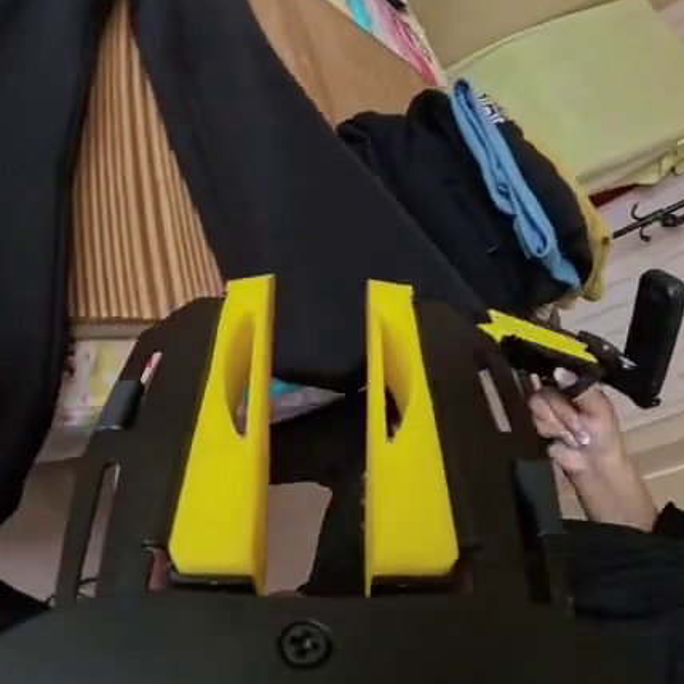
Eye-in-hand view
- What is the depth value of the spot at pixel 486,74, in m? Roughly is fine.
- Roughly 1.84 m.
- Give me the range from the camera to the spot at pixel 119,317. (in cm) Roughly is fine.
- Looks like 26 cm.
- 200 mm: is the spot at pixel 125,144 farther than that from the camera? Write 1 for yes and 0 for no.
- 1
